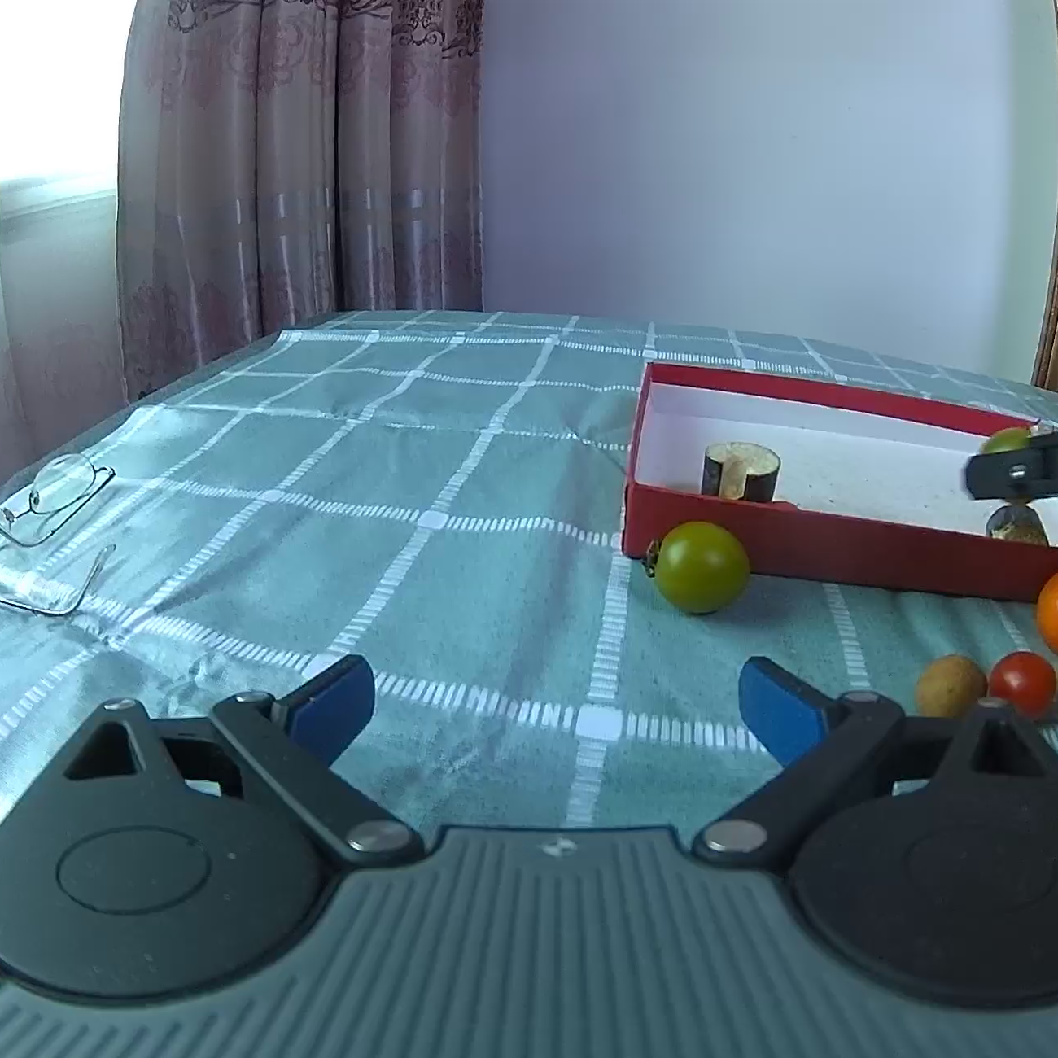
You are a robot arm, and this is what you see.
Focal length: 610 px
- Between saying the red cherry tomato at 1020,677 is on the photo's right and saying it is on the photo's left, which is the mistake, the second or the first?
= the second
- If the red box at 876,456 were shoved to the right across the picture, would it head toward the middle or the edge?
= the edge
- If the green tomato at 699,567 were slid straight toward the red cherry tomato at 1020,677, would it move right or left across the image?
= right
